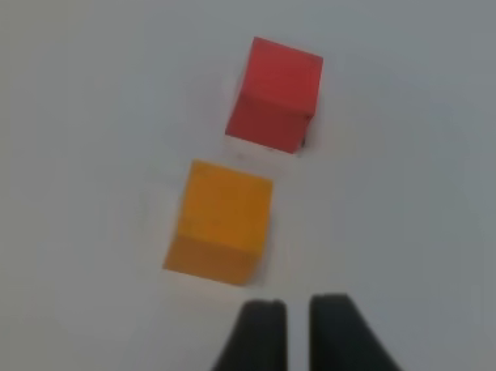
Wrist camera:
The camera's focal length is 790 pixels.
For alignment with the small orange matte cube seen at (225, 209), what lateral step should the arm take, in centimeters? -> Roughly 1.3 cm to the left.
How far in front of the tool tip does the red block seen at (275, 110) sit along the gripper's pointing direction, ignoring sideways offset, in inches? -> Around 11.0 in to go.
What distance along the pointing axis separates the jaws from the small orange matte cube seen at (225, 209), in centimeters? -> 21.8 cm ahead.
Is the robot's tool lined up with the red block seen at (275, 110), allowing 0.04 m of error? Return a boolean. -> false
